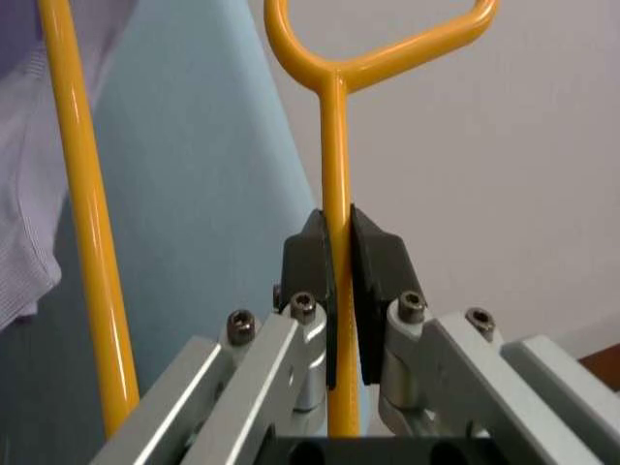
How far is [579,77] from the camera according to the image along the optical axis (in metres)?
0.553

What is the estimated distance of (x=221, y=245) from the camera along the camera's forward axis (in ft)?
1.760

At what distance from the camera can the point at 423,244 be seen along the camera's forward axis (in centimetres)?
62.5

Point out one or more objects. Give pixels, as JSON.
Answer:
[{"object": "orange-yellow plastic clothes hanger", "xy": [332, 144]}]

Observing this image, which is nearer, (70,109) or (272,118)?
(70,109)

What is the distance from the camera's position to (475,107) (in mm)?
579

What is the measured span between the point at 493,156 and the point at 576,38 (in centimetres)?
19.5

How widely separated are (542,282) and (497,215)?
0.135 meters

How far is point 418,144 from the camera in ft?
1.976

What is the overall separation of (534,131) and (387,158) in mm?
267

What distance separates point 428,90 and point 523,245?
289 millimetres

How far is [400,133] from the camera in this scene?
23.78 inches

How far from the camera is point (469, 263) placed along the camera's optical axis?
2.028 ft

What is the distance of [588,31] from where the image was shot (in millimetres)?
541

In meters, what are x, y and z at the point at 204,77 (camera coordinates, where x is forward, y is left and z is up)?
(0.519, 0.170, 0.196)

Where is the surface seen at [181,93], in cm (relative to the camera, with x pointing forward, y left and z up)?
(52.1, 20.9, 17.6)

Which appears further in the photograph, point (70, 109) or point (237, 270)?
point (237, 270)

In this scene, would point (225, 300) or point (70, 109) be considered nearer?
point (70, 109)
